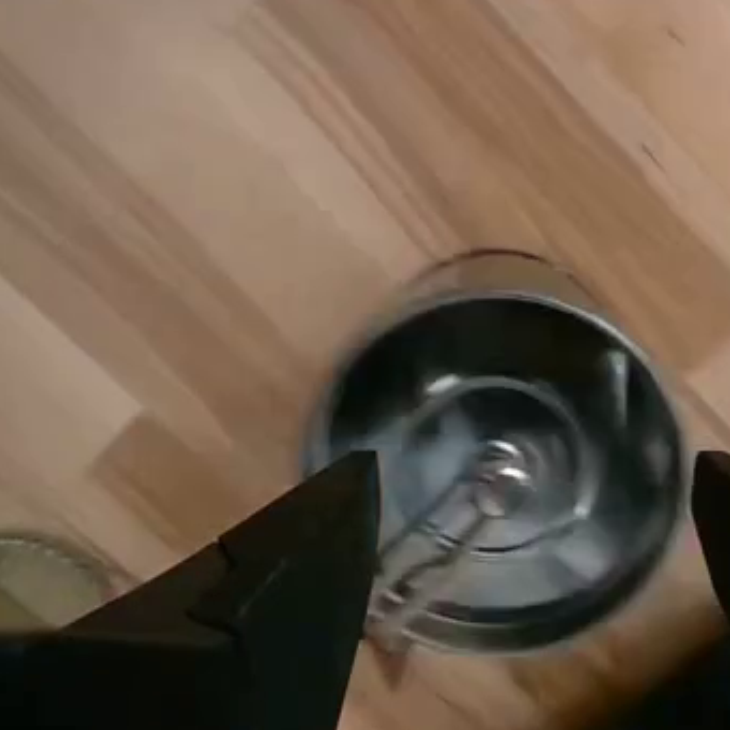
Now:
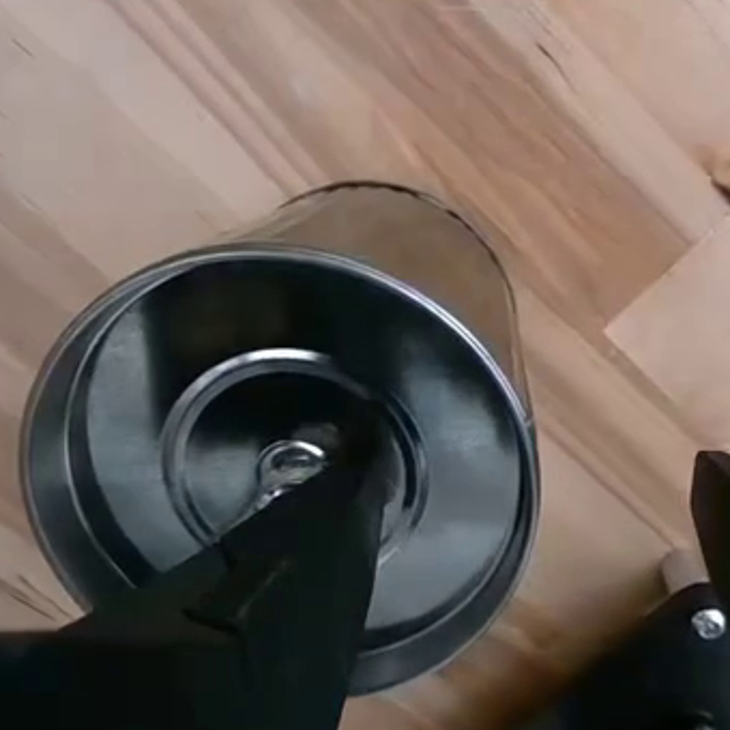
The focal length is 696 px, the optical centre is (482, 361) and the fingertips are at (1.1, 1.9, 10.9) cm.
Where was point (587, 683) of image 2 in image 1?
[655, 699]
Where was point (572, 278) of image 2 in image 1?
[662, 333]
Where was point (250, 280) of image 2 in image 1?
[479, 320]
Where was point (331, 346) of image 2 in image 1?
[532, 374]
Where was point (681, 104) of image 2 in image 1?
out of view
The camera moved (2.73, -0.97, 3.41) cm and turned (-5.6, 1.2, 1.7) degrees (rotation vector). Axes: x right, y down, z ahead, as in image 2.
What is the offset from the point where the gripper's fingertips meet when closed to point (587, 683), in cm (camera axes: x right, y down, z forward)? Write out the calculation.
Same point in image 1: (655, 699)
Lens distortion: small
With the camera's turn undone = (655, 699) rotated by (5.6, -1.2, -1.7) degrees = (641, 612)
Disparity in y = 612 - 683 = -71 px
Pixels from centre = 612 - 361 = 251 px
Depth = (focal length × move down - pixels from centre × move ahead) / disparity = (696 × (-0.97) - 251 × 3.41) / (-71) = (-675.12 - 855.91) / (-71) = -1531.03 / (-71) = 21.6 cm
Right of the camera = (x - centre x) × depth / focal length = (587 - 482) × 21.6 / 696 = 3.3 cm
Down from the camera = (y - centre y) × depth / focal length = (683 - 361) × 21.6 / 696 = 10.0 cm
From the fingertips = (right, down, depth) - fingertips = (3.3, 10.0, 21.6) - (1.1, 1.9, 10.9) = (2.2, 8.1, 10.7) cm
Between the fingers? no
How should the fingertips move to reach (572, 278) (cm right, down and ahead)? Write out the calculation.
Same point in image 1: (662, 333)
Lens distortion: small
With the camera's turn undone = (662, 333) rotated by (5.6, -1.2, -1.7) degrees = (646, 260)
Disparity in x = 646 - 572 = 74 px
Pixels from centre = 646 - 482 = 164 px
Depth = (focal length × move right - pixels from centre × move ahead) / disparity = (696 × 2.73 - 164 × 3.41) / 74 = (1900.08 - 559.24) / 74 = 1340.84 / 74 = 18.1 cm
Right of the camera = (x - centre x) × depth / focal length = (572 - 482) × 18.1 / 696 = 2.3 cm
Down from the camera = (y - centre y) × depth / focal length = (278 - 361) × 18.1 / 696 = -2.2 cm
From the fingertips = (right, down, depth) - fingertips = (2.3, -2.2, 18.1) - (1.1, 1.9, 10.9) = (1.2, -4.1, 7.2) cm
Between the fingers? no
